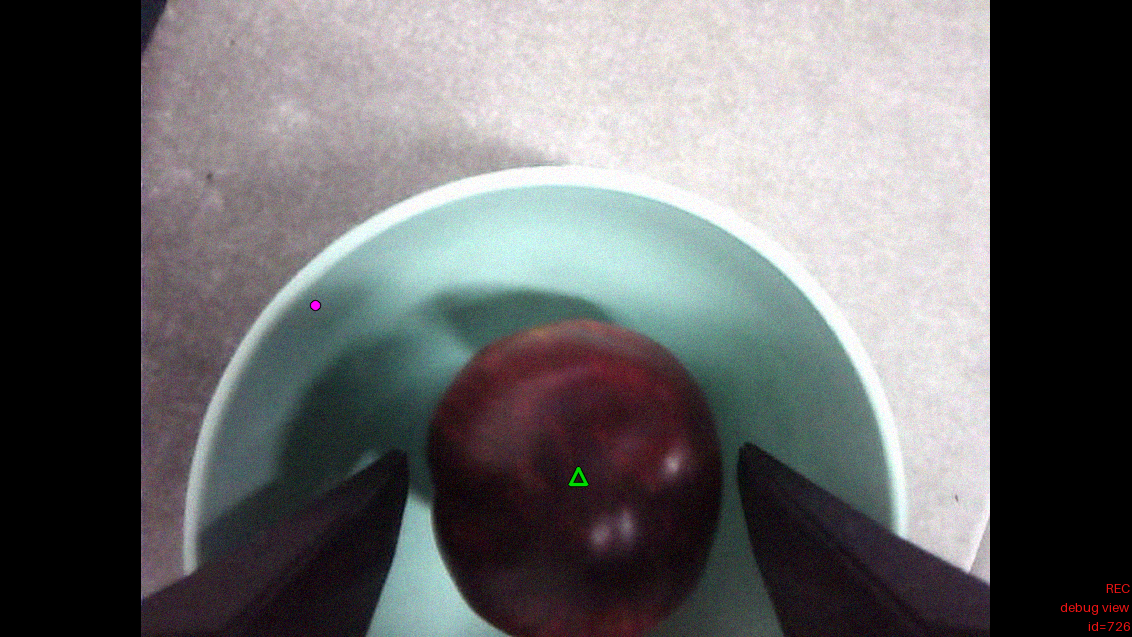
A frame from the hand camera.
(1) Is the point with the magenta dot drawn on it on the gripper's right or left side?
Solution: Left
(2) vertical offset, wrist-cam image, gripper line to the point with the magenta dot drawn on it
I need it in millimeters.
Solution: Up 36 mm
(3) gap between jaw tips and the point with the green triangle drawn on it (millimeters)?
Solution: 27 mm
